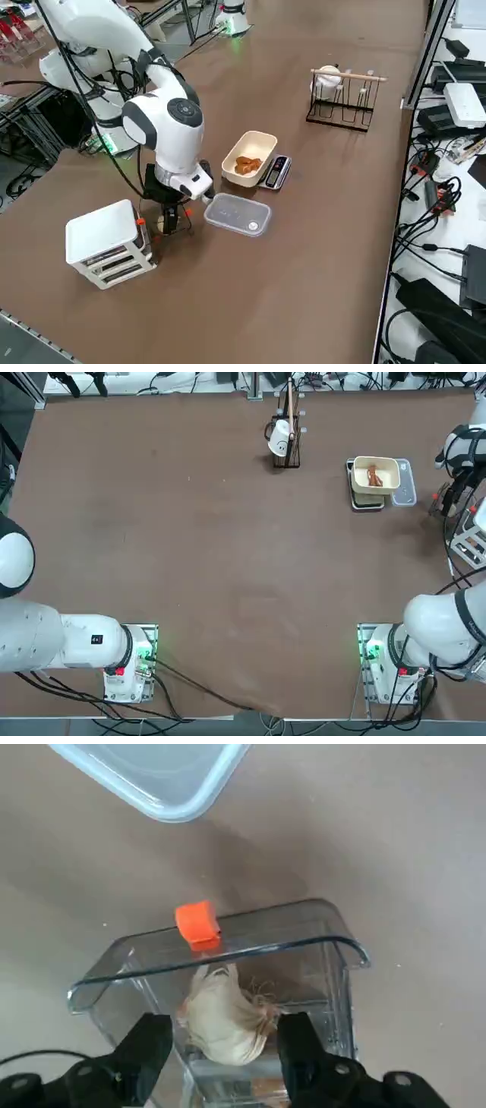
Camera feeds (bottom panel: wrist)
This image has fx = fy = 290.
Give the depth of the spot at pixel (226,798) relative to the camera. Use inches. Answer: ~6.7 inches.
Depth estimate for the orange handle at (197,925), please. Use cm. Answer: ~12.9 centimeters.
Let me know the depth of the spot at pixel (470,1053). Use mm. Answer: ~266 millimeters.
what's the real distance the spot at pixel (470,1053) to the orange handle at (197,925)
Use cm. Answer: ~28.8 centimeters.
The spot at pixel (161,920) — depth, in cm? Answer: ~21.7 centimeters.
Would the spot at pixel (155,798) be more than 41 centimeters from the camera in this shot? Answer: No.
